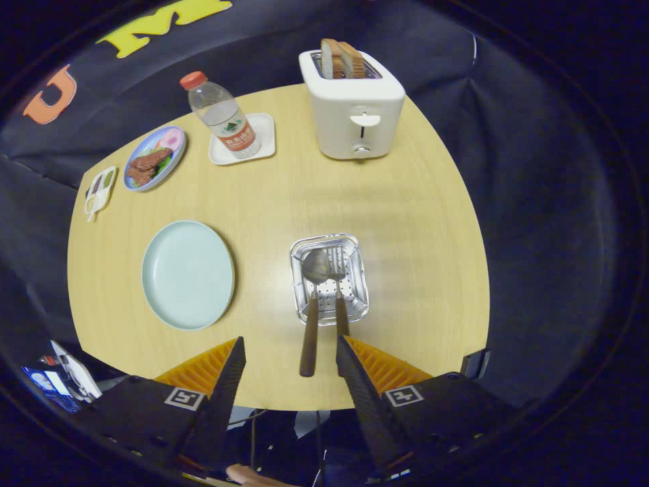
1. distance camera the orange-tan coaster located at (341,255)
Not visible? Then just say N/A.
N/A
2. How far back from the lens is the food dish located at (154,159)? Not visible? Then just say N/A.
346mm
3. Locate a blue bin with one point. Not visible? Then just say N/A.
N/A
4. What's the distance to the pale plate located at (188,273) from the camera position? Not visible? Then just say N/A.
321mm
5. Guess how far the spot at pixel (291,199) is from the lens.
349mm
